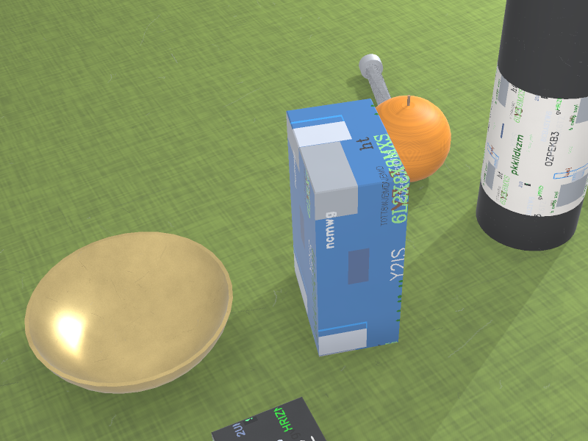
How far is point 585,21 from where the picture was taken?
562 mm

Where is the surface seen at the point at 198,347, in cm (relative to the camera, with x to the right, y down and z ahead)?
(-7.2, 9.6, 62.8)

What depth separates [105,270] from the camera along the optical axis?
0.674m

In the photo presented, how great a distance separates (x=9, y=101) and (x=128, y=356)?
41.1 centimetres

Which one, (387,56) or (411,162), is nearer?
(411,162)

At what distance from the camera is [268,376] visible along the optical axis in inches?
24.41

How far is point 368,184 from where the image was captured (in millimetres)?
526

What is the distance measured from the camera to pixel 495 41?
0.966 meters

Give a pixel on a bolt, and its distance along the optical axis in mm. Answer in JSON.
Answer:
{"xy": [375, 76], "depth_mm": 884}

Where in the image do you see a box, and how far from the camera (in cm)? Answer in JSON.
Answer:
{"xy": [348, 224], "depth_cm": 54.5}

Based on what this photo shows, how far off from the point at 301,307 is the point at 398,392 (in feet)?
0.361

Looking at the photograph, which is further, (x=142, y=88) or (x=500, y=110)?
(x=142, y=88)

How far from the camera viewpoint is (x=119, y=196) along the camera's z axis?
0.783 m

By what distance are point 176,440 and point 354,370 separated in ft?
0.461

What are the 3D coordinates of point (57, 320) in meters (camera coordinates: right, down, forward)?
(-0.183, 0.077, 0.640)

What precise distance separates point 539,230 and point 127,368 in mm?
353

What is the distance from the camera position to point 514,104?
0.627 m

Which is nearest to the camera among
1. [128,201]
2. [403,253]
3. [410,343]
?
[403,253]

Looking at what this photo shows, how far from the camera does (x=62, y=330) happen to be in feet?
2.097
